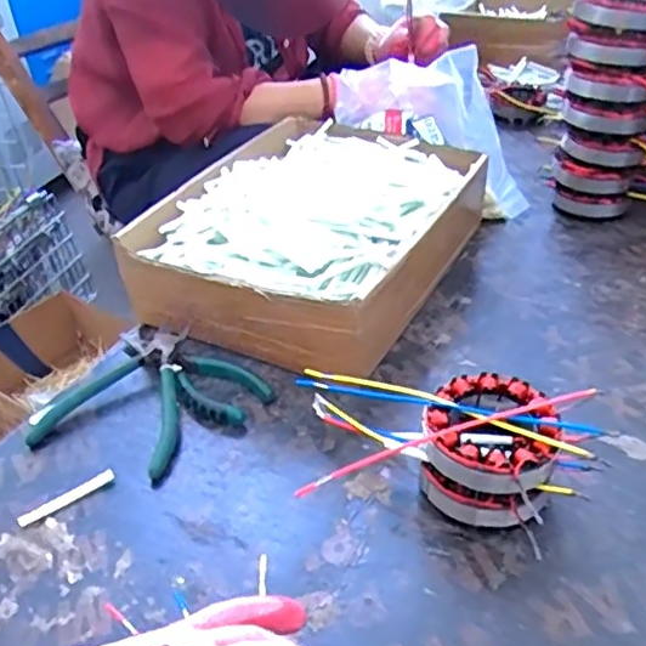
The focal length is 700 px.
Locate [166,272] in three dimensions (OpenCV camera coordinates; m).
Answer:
(-0.130, -0.042, 0.582)

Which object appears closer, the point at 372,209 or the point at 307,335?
the point at 307,335

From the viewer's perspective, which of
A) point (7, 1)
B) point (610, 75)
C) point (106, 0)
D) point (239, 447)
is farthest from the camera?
point (7, 1)

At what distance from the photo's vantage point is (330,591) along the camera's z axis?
42.5 centimetres

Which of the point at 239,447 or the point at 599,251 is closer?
the point at 239,447

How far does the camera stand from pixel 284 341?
0.571 m

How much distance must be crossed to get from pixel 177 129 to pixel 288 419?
52.0 centimetres

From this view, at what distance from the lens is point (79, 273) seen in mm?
1476

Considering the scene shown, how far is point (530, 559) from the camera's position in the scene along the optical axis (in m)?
0.436

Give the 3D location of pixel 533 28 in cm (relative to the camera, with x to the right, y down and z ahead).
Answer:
(33.0, -46.2, 109.0)

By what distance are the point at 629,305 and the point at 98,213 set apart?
2.939 ft

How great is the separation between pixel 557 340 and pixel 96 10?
0.752m

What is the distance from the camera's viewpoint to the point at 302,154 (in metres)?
0.751

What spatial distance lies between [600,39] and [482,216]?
207 millimetres

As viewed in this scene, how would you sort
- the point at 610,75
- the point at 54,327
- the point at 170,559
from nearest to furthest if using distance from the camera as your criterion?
1. the point at 170,559
2. the point at 610,75
3. the point at 54,327

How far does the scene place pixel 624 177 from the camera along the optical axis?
0.736 meters

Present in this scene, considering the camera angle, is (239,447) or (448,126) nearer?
(239,447)

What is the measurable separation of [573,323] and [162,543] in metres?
0.400

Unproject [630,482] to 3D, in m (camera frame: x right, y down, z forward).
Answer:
(0.213, 0.111, 0.481)

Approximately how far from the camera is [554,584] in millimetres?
419

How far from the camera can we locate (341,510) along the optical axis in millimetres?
473

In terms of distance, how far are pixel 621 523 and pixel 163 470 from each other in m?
0.317

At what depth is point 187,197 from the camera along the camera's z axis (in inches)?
25.97
